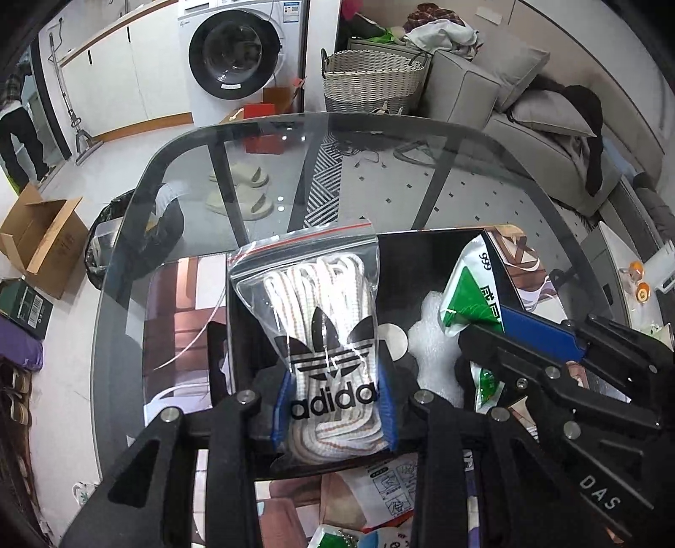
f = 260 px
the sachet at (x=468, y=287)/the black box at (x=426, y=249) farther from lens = black box
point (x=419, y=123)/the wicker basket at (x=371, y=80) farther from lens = wicker basket at (x=371, y=80)
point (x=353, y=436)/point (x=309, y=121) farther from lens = point (x=309, y=121)
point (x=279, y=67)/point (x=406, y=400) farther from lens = point (x=279, y=67)
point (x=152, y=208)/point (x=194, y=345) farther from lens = point (x=152, y=208)
